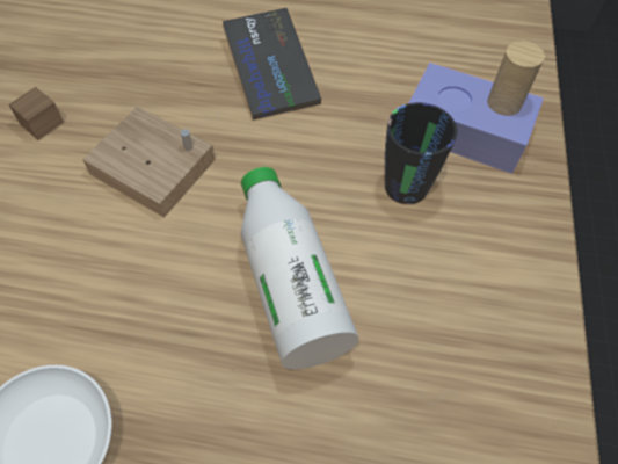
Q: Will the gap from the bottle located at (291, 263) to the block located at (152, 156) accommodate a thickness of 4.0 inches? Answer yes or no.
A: No
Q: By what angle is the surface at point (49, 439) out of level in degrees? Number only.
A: 0
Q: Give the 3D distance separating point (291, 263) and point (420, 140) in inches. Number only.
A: 6.3
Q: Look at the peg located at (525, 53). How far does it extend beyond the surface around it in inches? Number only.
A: 2.1
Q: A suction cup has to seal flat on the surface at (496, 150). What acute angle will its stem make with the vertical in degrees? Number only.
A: 90
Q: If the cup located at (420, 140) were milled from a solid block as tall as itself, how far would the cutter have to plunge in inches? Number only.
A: 2.7
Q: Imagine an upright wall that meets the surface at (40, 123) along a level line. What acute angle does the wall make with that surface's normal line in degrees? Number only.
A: 90
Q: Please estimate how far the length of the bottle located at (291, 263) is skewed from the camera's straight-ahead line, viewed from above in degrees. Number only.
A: 21
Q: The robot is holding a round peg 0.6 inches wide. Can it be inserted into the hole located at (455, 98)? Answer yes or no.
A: Yes
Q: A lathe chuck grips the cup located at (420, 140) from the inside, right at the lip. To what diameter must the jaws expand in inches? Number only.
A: 1.8
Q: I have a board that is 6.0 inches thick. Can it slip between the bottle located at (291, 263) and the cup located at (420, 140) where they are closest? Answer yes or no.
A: No
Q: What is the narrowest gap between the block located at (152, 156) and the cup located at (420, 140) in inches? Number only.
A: 5.7
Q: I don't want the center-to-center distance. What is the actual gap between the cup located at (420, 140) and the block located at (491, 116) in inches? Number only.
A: 1.1
